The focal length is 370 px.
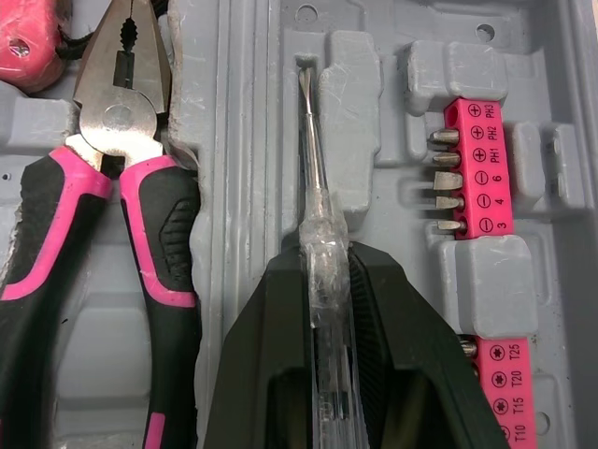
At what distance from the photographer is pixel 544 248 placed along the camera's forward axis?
0.429ft

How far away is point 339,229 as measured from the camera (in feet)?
0.32

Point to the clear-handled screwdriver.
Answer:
[314, 178]

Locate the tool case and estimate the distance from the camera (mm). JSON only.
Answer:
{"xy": [246, 122], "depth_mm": 111}

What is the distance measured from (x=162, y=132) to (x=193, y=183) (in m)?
0.02

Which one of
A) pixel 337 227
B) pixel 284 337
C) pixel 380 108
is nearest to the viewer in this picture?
pixel 284 337

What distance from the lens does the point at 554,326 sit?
126mm

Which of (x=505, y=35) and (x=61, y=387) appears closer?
(x=61, y=387)

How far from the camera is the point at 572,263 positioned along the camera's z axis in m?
0.12

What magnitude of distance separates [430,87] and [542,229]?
0.07m

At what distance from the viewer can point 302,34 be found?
12.3 centimetres

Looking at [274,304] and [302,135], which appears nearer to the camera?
[274,304]

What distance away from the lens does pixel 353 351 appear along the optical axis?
0.270 feet

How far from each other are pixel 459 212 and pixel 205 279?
83 mm

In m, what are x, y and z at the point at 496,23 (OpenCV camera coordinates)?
(0.077, -0.079, 0.142)

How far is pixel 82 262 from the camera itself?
107 mm

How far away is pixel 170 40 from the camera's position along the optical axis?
0.406 feet

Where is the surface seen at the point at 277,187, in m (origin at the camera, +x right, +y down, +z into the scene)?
(-0.007, -0.011, 0.109)

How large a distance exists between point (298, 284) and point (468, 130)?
0.08 meters
